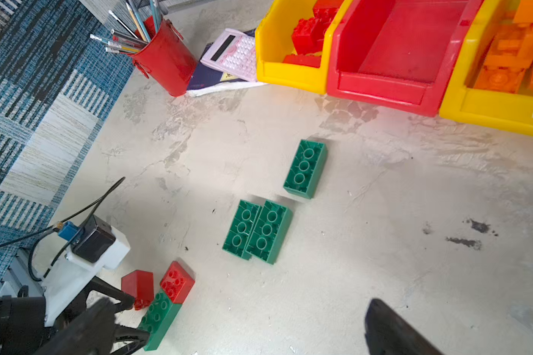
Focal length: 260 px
Input: Pulled directly away from the camera, would the calculator lead the way ahead of the green brick at pixel (306, 169)? Answer in JSON.
Output: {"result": "yes"}
Input: If the gripper visits the green brick at pixel (306, 169) and then comes home, is the homeward part of the trip rightward as seen from the wrist camera? Answer in JSON.
Output: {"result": "no"}
Input: Is the yellow bin at pixel (530, 112) closer to the image's right edge than to its left edge? Answer in JSON.
Output: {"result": "yes"}
